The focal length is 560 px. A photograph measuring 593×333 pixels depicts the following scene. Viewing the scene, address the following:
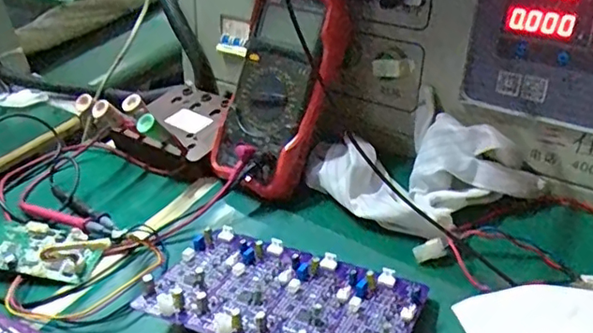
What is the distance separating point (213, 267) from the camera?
0.45 m

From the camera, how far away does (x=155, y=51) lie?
0.98 m

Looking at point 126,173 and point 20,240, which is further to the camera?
point 126,173

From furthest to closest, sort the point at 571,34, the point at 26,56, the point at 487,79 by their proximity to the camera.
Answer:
1. the point at 26,56
2. the point at 487,79
3. the point at 571,34

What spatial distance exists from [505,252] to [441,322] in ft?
0.29

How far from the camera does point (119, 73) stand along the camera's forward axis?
0.89 meters

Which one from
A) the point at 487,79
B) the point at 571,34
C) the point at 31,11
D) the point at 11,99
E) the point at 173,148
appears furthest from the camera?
the point at 31,11

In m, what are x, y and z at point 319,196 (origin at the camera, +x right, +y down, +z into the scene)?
(0.022, 0.029, 0.535)

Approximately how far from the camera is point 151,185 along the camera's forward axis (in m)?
0.59

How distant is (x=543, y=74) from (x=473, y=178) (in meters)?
0.10

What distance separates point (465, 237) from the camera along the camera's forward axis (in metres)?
0.45

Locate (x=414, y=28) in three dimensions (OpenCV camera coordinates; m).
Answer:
(0.109, -0.127, 0.514)

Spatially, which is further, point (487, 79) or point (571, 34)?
point (487, 79)

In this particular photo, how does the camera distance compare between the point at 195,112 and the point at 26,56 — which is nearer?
the point at 195,112

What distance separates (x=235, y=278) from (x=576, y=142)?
0.30 meters

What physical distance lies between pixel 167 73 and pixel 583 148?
0.76 meters

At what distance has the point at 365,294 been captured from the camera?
403mm

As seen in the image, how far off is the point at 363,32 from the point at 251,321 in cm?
29.3

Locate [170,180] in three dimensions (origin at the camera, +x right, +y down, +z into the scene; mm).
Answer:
(-130, 15, 578)

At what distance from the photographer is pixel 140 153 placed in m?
0.60

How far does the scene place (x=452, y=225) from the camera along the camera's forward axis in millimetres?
452

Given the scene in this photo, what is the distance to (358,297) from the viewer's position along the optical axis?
398 millimetres

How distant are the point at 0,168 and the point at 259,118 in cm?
36.9
